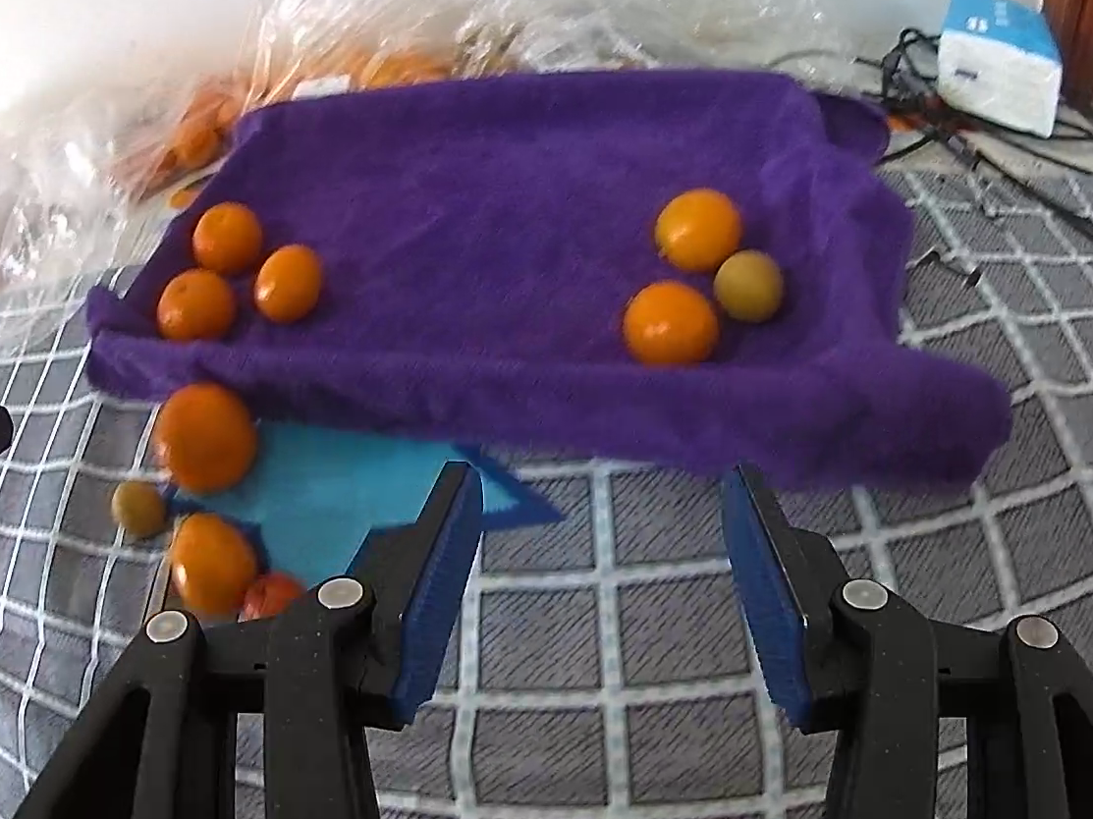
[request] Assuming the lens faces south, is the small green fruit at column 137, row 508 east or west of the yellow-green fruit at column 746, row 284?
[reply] east
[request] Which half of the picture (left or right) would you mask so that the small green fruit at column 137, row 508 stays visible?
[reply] right
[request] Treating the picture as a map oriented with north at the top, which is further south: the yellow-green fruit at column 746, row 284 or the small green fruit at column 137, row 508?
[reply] the small green fruit
